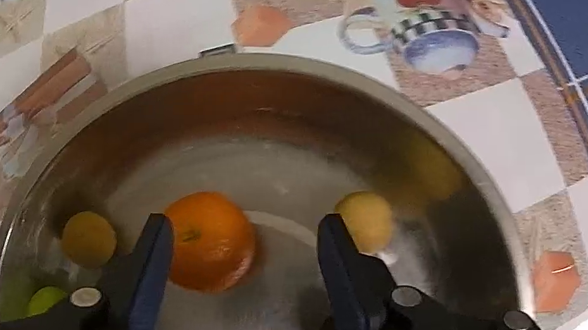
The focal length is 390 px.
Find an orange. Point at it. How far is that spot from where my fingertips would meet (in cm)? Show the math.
Where the fingertips would meet: at (245, 231), depth: about 12.9 cm
Orange: at (213, 233), depth: about 13.7 cm
Forward = object depth - fingertip depth = 13.7 - 12.9 = 0.8 cm
Right of the fingertips: about -1.1 cm
Down from the fingertips: about 0.3 cm
Straight-line distance = sqrt(forward^2 + right^2 + down^2) = sqrt(0.8^2 + (-1.1)^2 + 0.3^2) = 1.4 cm
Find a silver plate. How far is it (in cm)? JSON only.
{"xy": [283, 133], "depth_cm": 17.3}
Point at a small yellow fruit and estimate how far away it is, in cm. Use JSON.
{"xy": [364, 210], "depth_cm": 14.0}
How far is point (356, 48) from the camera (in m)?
0.187
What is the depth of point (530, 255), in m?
0.131
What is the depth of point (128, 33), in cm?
22.4
